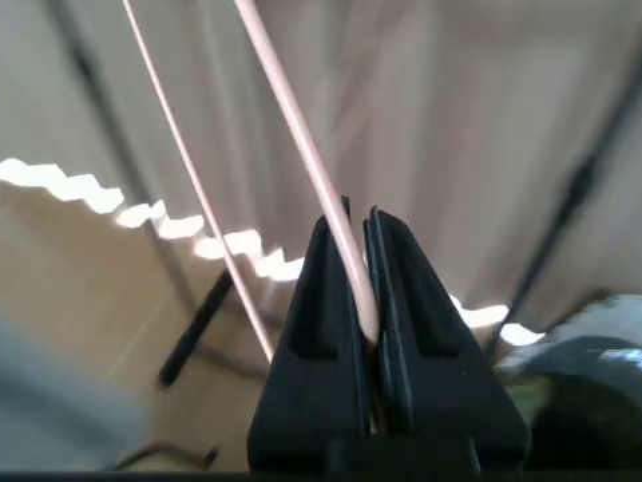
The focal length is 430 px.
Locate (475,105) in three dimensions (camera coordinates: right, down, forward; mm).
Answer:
(298, -262, 835)

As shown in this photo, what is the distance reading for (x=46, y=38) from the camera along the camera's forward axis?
97.4cm

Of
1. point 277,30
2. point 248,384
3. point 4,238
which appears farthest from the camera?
point 4,238

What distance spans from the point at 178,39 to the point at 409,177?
57.8 cm

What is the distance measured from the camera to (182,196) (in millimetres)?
1342

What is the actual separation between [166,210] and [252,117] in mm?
568

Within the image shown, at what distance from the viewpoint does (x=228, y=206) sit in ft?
4.276

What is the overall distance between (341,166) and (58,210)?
114.6 centimetres

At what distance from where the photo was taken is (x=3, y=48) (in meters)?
1.035

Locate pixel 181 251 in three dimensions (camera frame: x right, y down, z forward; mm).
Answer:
(-462, 34, 1455)

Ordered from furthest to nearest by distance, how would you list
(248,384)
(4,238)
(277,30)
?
1. (4,238)
2. (248,384)
3. (277,30)

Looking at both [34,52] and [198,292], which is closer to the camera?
[34,52]

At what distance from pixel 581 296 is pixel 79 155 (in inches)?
56.32

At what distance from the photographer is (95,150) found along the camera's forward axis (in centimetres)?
126.2

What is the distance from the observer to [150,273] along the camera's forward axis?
4.635 ft

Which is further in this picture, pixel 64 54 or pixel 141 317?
pixel 141 317

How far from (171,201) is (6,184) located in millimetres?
723

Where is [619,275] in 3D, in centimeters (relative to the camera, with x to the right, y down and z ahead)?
(67.6, 7.7, 96.8)

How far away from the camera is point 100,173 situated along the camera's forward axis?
1.353 m

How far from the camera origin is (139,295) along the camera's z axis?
54.00 inches

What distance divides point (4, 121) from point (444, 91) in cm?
122.8

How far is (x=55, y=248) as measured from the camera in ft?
4.929
